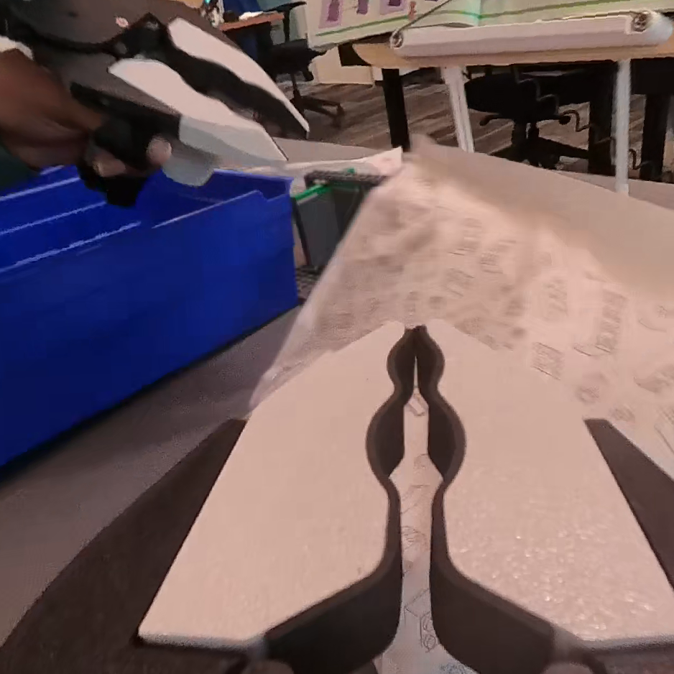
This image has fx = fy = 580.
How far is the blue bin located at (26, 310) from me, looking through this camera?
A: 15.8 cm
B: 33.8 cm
B
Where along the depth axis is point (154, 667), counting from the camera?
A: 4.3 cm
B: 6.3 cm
B
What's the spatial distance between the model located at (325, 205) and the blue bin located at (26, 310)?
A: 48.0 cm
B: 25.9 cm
B
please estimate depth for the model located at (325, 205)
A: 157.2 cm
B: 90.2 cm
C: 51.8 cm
C
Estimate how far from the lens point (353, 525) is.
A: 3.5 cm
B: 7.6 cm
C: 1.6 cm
B
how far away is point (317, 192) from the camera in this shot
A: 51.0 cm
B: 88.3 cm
A
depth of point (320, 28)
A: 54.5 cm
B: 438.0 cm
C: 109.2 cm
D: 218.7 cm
A
